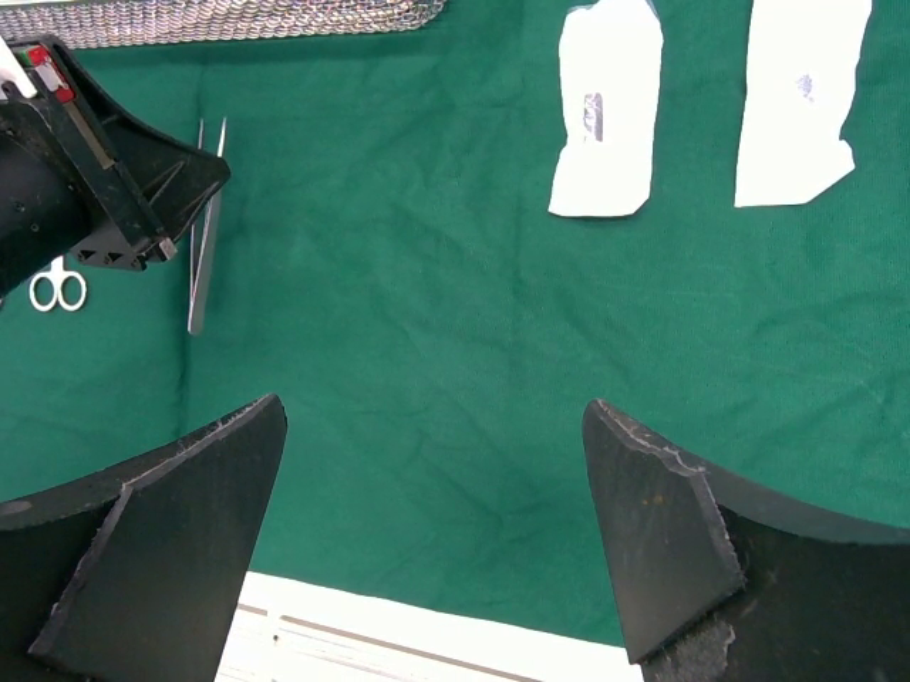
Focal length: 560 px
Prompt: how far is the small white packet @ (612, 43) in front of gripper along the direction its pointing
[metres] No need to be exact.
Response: The small white packet @ (612, 43) is 0.23 metres ahead.

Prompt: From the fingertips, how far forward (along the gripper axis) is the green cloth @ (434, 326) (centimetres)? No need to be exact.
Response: 14 centimetres or so.

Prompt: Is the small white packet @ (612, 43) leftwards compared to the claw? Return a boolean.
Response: False

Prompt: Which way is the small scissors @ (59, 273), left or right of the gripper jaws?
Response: I'd say left.

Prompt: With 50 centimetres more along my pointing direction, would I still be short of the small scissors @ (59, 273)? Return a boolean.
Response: False

